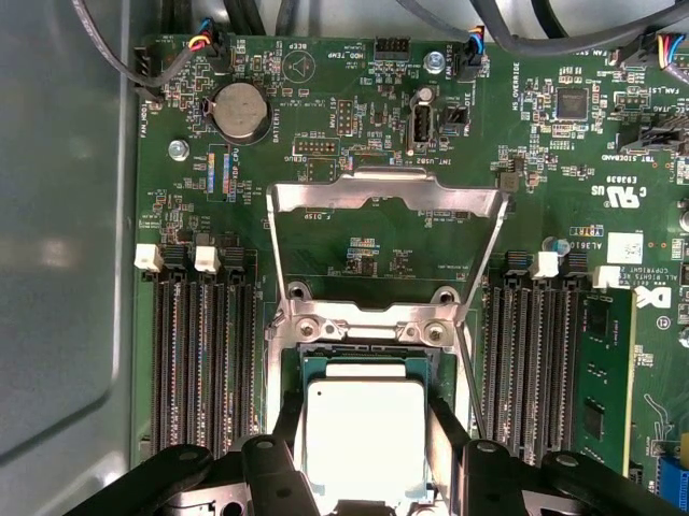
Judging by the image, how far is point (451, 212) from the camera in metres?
0.162

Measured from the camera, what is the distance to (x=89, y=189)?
0.139m

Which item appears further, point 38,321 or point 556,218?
point 556,218

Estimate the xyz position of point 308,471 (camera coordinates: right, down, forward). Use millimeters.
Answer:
(-12, 75, 154)

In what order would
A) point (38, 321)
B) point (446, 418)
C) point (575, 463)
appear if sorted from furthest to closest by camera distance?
point (446, 418) > point (38, 321) > point (575, 463)

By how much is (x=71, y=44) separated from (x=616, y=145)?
7.48 inches

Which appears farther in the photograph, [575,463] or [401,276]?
[401,276]

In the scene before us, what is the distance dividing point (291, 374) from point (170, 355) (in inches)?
1.83

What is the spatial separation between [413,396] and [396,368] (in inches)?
0.45

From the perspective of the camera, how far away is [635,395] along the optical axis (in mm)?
162

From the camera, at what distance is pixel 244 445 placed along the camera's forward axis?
0.110 m

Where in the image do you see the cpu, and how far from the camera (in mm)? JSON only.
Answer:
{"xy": [365, 429], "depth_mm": 153}

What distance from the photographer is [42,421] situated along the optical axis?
0.395 ft

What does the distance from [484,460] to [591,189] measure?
0.376ft

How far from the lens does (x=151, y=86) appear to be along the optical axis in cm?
14.9

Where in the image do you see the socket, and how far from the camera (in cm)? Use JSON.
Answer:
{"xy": [336, 349], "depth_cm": 15.8}

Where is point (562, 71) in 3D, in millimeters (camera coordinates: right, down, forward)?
(83, -74, 160)

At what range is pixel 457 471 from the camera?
10.5cm

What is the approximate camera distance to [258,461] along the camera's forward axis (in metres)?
0.100
